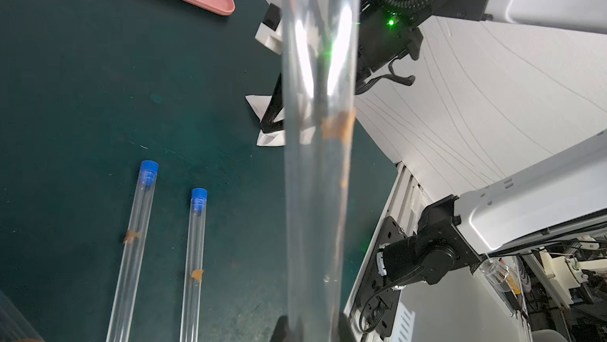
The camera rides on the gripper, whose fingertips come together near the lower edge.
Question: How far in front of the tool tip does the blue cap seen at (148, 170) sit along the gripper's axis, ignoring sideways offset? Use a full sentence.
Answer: The axial distance from the jaws to the blue cap seen at (148, 170) is 17.1 cm.

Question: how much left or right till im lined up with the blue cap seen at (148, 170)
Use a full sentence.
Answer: Measured left/right from the fingertips, the blue cap seen at (148, 170) sits 15.4 cm left.

